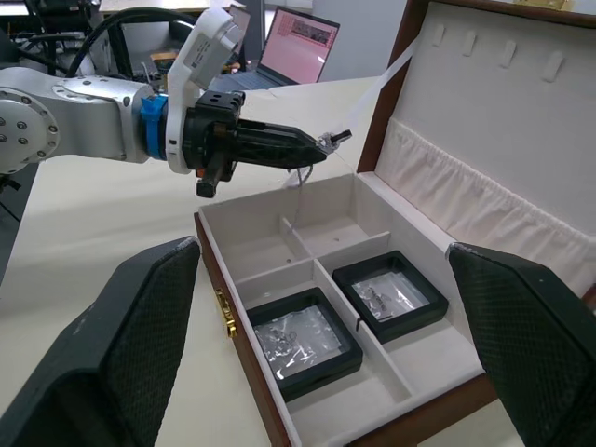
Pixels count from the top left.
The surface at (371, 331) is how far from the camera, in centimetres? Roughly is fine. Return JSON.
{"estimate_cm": 26}
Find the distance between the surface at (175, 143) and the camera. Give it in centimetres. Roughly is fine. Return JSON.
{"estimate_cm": 27}
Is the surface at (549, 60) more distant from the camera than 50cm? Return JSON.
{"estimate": false}
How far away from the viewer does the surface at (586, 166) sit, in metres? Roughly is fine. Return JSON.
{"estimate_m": 0.21}
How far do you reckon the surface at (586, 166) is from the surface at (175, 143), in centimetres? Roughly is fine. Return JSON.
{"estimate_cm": 27}
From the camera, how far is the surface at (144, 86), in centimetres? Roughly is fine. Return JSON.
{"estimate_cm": 28}
